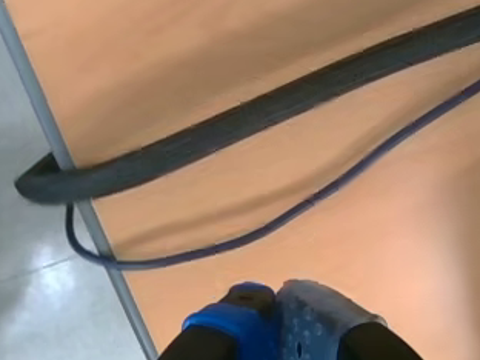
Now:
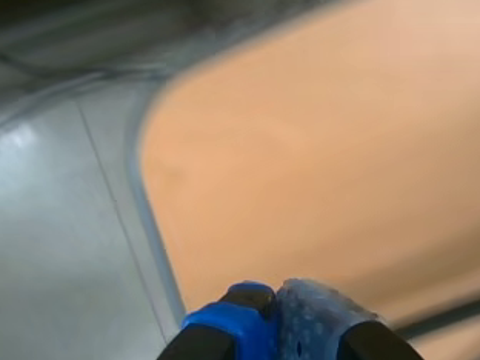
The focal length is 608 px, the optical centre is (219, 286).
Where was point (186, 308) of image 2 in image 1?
[39, 71]
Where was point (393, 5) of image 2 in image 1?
out of view
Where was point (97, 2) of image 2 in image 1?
out of view
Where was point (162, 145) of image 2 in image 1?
out of view
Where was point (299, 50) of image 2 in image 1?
out of view
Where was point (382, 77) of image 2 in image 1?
out of view
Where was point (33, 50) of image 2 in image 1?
out of view
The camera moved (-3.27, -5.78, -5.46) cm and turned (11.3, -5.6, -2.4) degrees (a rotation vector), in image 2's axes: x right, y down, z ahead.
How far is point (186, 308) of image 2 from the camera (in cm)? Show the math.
In image 1: (39, 71)
Lens distortion: small
Without the rotation = (39, 71) rotated by (-11.3, 5.6, 2.4) degrees = (115, 196)
Shift in y = 196 − 308 = -112 px
Pixels from centre = 196 − 286 = -90 px
Depth = (focal length × move down − pixels from centre × move ahead) / shift = (608 × (-5.78) − (-90) × (-5.46)) / (-112) = (-3514.24 − 491.4) / (-112) = -4005.64 / (-112) = 35.8 cm
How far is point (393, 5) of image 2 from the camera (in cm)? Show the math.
In image 1: out of view, so can't triangulate
Depth ≈ 30.2 cm
